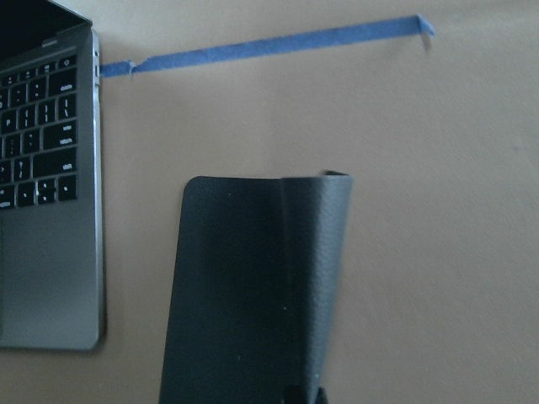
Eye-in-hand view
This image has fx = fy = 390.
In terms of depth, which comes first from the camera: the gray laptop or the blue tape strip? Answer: the blue tape strip
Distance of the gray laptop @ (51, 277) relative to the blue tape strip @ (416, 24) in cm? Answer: 26.6 cm
